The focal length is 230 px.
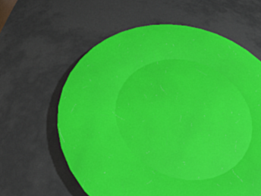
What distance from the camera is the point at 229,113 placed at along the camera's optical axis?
220 millimetres

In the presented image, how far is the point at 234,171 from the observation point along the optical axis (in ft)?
0.594

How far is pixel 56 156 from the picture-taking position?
19.3cm

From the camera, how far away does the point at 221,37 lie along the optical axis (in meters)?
0.275

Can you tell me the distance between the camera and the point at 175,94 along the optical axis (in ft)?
0.761

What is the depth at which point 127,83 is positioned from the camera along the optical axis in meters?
0.239

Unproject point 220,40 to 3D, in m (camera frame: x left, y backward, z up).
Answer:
(-0.116, -0.273, 0.075)

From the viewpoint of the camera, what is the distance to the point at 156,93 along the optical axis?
9.13 inches

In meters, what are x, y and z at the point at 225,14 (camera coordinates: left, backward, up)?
(-0.158, -0.343, 0.141)

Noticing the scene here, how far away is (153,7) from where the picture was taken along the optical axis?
34.2 cm

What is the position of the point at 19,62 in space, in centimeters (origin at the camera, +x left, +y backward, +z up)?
(14.2, -26.7, 4.8)

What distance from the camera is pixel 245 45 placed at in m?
0.296
